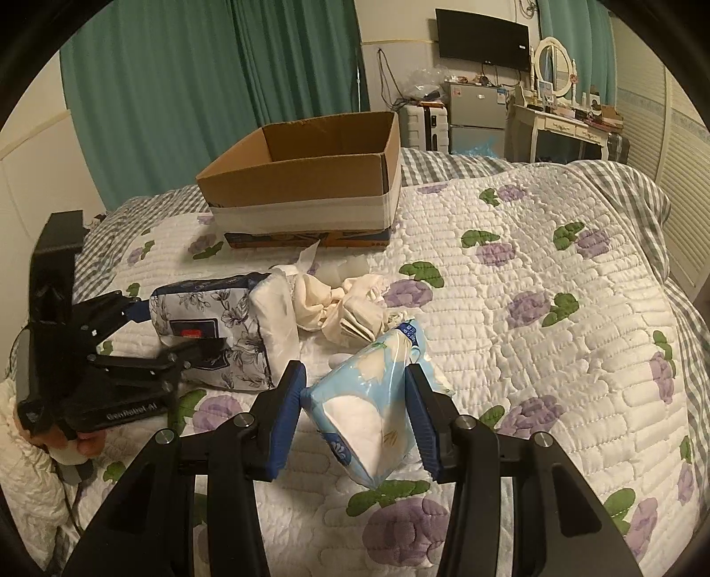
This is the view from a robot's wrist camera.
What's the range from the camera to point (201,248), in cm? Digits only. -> 35.5
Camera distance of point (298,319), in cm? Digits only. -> 22.7
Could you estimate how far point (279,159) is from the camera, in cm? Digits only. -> 40.1
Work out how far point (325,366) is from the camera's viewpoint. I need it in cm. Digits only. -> 21.0
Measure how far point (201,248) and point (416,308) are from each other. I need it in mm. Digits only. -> 314
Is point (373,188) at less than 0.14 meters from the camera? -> No.
